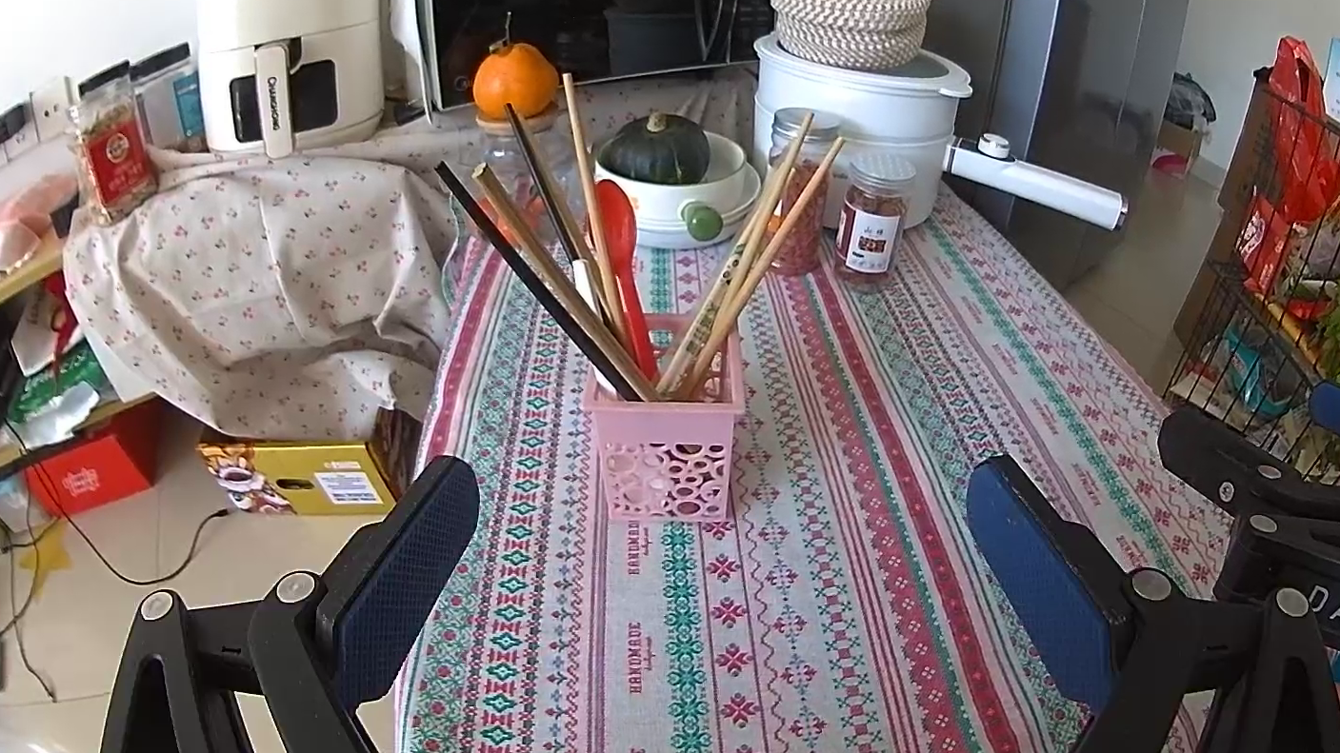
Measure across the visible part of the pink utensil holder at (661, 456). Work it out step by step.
Real size: about 7.3 cm
Edge pixels: (592, 438), (734, 424)
Apparent size = sqrt((734 - 592)^2 + (438 - 424)^2) = 143 px
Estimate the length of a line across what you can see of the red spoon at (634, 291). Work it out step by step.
Real size: about 11.1 cm
Edge pixels: (607, 179), (655, 378)
Apparent size = sqrt((655 - 607)^2 + (378 - 179)^2) = 205 px
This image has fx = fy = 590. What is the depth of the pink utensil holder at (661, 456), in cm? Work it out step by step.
Distance from the camera = focal length * real size / apparent size = 590 * 7.3 / 143 = 30.1 cm
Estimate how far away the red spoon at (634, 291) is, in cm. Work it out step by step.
Distance from the camera = focal length * real size / apparent size = 590 * 11.1 / 205 = 31.9 cm
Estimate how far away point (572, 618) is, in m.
0.27
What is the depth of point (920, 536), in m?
0.32
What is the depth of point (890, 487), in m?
0.35
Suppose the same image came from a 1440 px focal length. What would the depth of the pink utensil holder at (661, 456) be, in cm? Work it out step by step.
Distance from the camera = focal length * real size / apparent size = 1440 * 7.3 / 143 = 73.5 cm
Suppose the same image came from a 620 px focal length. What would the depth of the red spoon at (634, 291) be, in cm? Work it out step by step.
Distance from the camera = focal length * real size / apparent size = 620 * 11.1 / 205 = 33.6 cm
